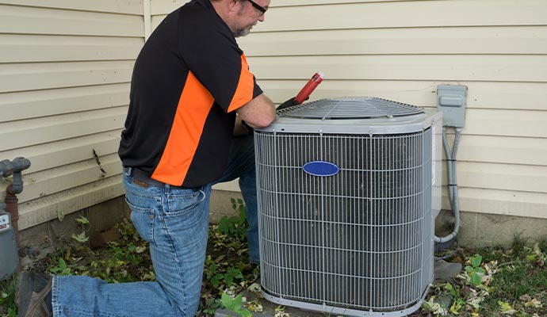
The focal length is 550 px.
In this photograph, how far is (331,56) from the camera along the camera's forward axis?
145 inches

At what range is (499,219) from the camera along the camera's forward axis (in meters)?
3.58

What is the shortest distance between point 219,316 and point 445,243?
1620mm

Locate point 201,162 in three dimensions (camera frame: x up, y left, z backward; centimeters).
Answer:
(-2, 34, -259)

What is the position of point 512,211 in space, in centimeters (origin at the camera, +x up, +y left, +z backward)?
(-34, -153, -353)

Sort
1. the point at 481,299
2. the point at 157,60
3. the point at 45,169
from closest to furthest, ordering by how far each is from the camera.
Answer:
the point at 157,60
the point at 481,299
the point at 45,169

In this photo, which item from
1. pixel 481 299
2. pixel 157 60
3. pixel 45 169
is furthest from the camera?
pixel 45 169

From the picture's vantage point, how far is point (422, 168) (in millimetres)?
2508

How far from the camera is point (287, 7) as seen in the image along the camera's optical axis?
12.3ft

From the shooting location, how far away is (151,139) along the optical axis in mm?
2521

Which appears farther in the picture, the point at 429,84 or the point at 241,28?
the point at 429,84

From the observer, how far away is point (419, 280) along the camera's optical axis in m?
2.64

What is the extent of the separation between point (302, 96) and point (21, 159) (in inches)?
66.4

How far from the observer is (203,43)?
2.36 m

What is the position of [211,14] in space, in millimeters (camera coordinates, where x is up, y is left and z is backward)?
(630, 272, -2418)

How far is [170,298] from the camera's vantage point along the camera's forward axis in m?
2.67

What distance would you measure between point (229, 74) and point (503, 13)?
1869mm

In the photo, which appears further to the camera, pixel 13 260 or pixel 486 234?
pixel 486 234

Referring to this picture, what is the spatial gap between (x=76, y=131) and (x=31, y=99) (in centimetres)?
42

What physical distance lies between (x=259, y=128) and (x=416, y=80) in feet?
4.60

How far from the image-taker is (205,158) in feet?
8.52

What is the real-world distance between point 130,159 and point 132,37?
1835 mm
